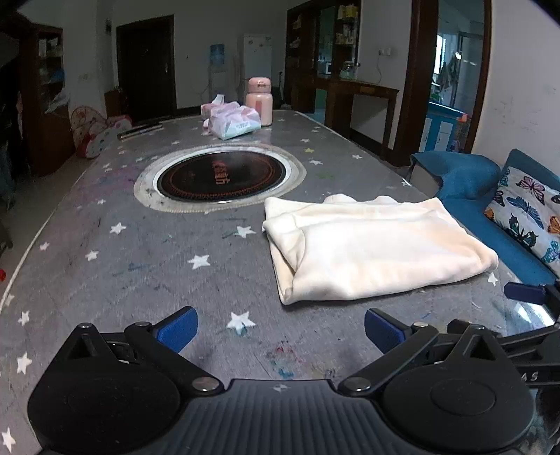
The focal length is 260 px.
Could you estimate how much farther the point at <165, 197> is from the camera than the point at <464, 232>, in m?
Around 0.11 m.
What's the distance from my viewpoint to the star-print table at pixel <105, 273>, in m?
Around 0.24 m.
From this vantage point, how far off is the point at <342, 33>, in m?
Around 2.47 m.
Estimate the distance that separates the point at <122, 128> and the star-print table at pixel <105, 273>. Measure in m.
Around 3.23 m.
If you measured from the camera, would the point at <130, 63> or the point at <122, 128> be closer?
The point at <122, 128>.
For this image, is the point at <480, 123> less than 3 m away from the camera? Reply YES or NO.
YES.
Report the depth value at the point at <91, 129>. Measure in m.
Around 2.59 m.
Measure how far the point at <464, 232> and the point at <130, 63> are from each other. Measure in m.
Around 5.01 m.
